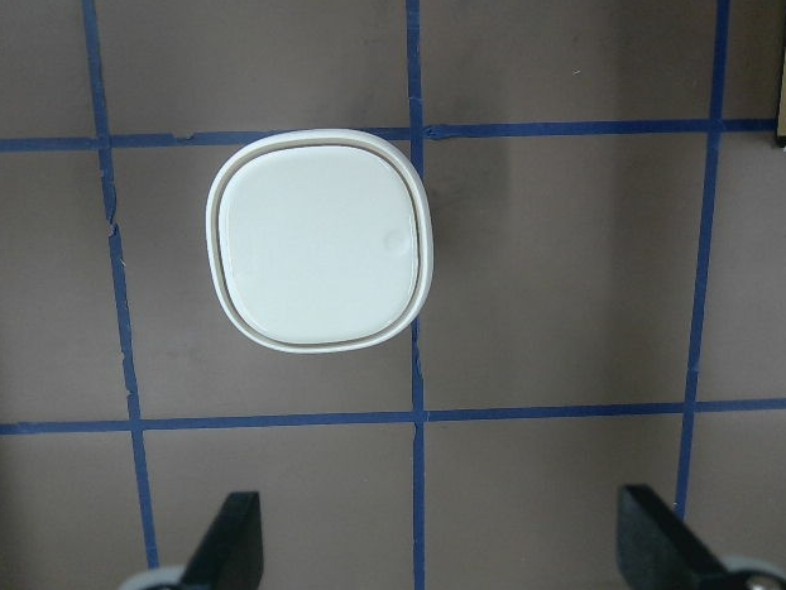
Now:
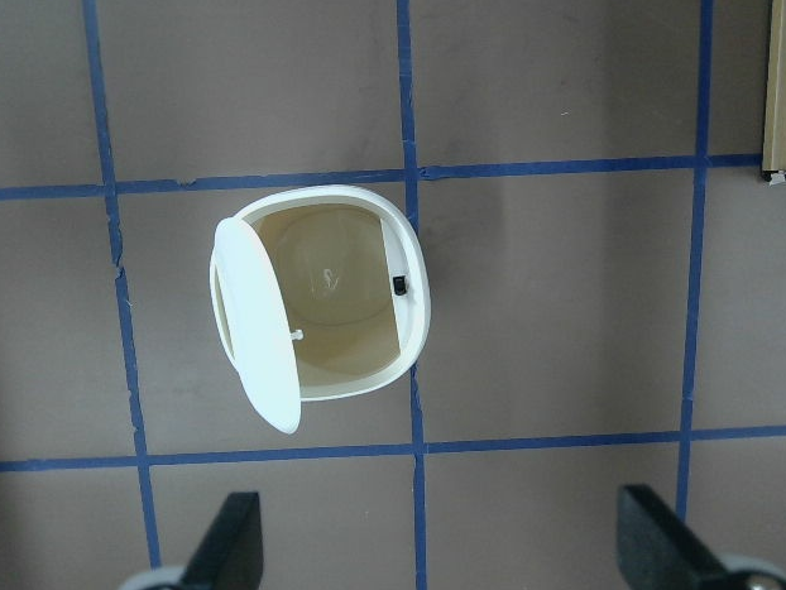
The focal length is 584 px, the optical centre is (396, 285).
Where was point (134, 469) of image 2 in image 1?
[127, 433]
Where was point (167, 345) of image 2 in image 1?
[162, 306]
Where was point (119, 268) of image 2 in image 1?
[113, 225]
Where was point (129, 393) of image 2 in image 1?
[122, 355]
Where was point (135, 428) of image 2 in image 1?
[129, 392]
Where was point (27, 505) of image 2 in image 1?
[16, 470]
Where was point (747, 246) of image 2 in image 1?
[758, 214]
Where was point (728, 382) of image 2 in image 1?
[734, 353]
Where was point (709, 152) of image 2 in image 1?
[723, 115]
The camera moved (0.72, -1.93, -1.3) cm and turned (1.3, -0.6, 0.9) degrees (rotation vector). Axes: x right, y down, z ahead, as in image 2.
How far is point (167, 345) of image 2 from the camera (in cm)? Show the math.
In image 1: (162, 306)
Lens distortion: small
Corrected for the turn = (162, 306) rotated by (-1.3, 0.6, -0.9) degrees = (169, 323)
Parallax in y = 323 − 345 = -22 px
Pixels from centre = 323 − 285 = 38 px
Depth = (focal length × move down − pixels from centre × move ahead) / parallax = (584 × (-1.93) − 38 × (-1.3)) / (-22) = (-1127.12 − (-49.4)) / (-22) = -1077.72 / (-22) = 49.0 cm
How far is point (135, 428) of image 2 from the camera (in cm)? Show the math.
In image 1: (129, 392)
Lens distortion: small
Corrected for the turn = (129, 392) rotated by (-1.3, 0.6, -0.9) degrees = (137, 409)
Parallax in y = 409 − 428 = -19 px
Pixels from centre = 409 − 285 = 124 px
Depth = (focal length × move down − pixels from centre × move ahead) / parallax = (584 × (-1.93) − 124 × (-1.3)) / (-19) = (-1127.12 − (-161.2)) / (-19) = -965.92 / (-19) = 50.8 cm
